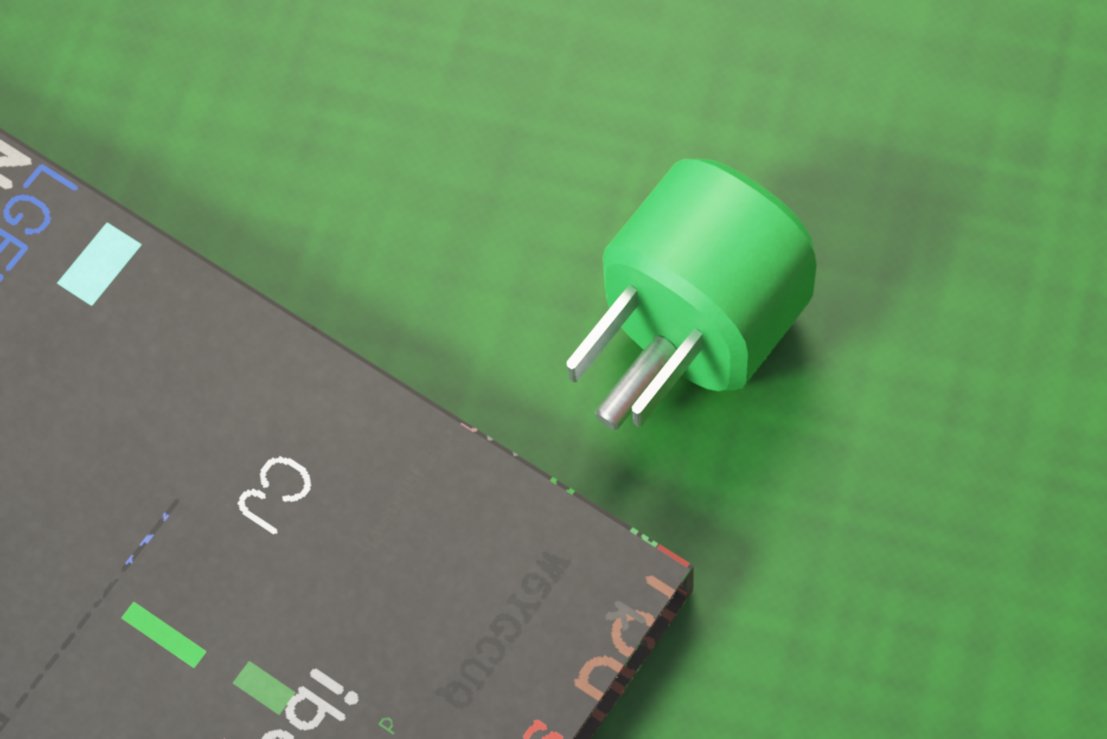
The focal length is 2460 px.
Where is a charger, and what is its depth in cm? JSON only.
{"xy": [699, 286], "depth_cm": 37.8}
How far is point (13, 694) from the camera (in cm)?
38.1
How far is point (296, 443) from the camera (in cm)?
39.5
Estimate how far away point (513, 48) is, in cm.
43.6
